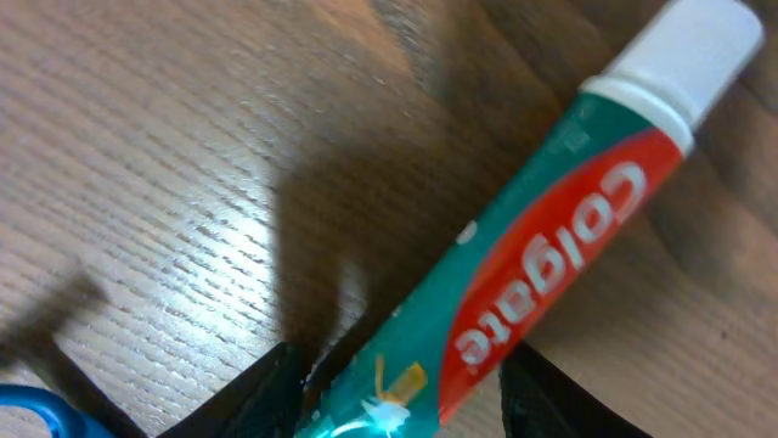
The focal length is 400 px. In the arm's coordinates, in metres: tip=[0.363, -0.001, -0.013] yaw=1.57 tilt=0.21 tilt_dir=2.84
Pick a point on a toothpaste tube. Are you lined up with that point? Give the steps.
Toothpaste tube: at (620, 141)
Where the gripper would land: (387, 359)
Error right in the picture ≈ 0.039 m
Error up in the picture ≈ 0.053 m
Picture right, in the arm's axes = (cos(yaw), sin(yaw)) = (cos(1.57), sin(1.57)) = (0.001, 1.000)
Picture up, in the arm's axes = (-sin(yaw), cos(yaw)) = (-1.000, 0.001)
Move = error right × picture right + error up × picture up = 0.039 × (0.001, 1.000) + 0.053 × (-1.000, 0.001) = (-0.053, 0.039) m
Target = tip + move = (0.363, -0.001) + (-0.053, 0.039) = (0.310, 0.038) m
Length of the move = √((-0.053)² + 0.039²) = 0.066 m
Lined up (within 0.02 m)? 0.066 ≥ 0.02, so no
